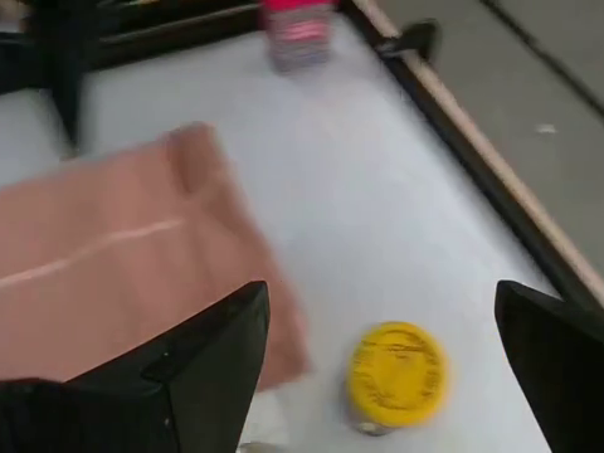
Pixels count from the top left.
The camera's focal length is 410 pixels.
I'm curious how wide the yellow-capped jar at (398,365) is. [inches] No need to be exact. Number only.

2

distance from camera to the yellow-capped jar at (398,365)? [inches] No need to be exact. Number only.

8

